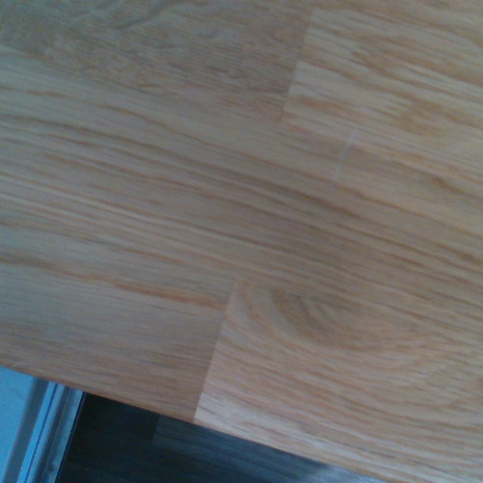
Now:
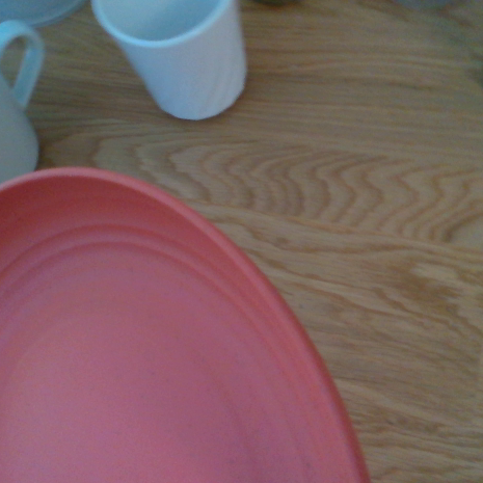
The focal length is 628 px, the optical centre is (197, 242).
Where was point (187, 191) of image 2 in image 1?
out of view
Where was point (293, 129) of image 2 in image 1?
out of view
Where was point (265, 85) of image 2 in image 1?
out of view
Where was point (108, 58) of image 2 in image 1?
out of view
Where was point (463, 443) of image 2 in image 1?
out of view
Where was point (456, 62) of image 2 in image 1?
out of view
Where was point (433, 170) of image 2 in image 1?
out of view
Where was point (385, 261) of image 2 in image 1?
out of view
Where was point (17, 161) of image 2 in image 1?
out of view
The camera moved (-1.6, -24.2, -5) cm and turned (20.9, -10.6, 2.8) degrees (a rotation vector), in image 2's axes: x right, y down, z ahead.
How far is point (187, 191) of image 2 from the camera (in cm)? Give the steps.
Match in image 1: out of view, so can't triangulate
Depth by eye: about 39.7 cm
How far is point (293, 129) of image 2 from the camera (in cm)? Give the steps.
Match in image 1: out of view, so can't triangulate
Depth by eye: about 39.6 cm
